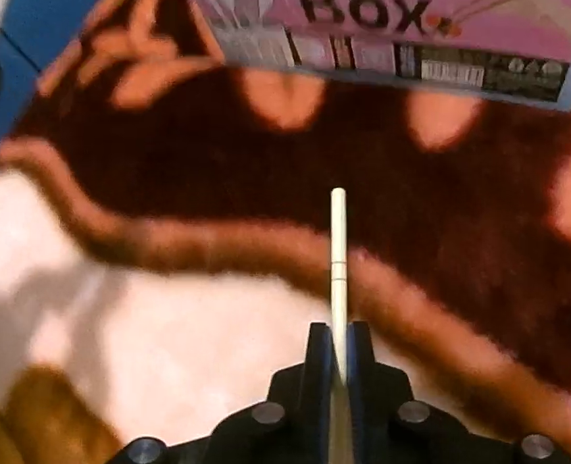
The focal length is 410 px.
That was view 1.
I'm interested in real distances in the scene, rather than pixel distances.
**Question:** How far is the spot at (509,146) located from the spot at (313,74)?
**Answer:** 0.094 m

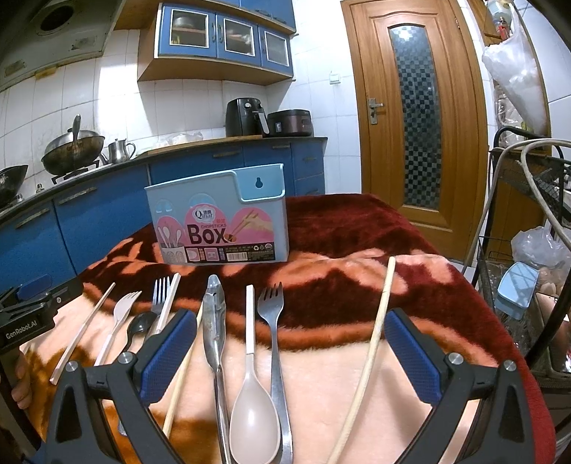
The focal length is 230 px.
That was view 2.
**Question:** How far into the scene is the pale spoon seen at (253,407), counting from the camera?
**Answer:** 0.101 m

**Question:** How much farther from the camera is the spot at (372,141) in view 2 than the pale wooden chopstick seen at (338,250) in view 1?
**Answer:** 1.221 m

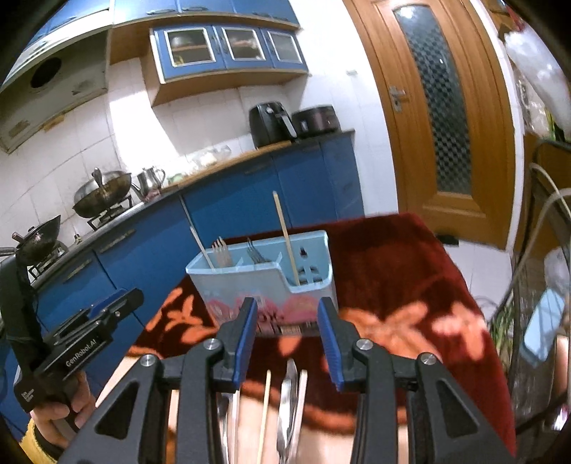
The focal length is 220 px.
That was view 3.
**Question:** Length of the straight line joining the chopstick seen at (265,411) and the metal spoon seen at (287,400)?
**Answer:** 0.027 m

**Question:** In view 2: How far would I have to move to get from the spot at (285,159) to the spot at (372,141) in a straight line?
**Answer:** 0.609 m

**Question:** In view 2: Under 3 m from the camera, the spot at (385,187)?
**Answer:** yes

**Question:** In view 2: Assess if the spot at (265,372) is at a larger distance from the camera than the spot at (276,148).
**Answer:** no

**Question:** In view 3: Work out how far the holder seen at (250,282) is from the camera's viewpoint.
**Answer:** 0.248 m

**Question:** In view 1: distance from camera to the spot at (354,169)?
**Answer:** 0.150 m

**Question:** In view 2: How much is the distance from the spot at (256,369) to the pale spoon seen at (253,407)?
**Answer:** 0.029 m

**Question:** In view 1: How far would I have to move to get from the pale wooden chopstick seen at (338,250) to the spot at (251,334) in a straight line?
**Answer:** 0.043 m

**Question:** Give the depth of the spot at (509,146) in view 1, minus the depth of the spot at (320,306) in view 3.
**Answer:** 0.022 m

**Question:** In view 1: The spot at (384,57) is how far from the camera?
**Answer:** 0.154 m

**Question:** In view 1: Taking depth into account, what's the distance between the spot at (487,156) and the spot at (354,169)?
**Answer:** 0.051 m

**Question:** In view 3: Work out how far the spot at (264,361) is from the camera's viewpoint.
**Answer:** 0.249 m

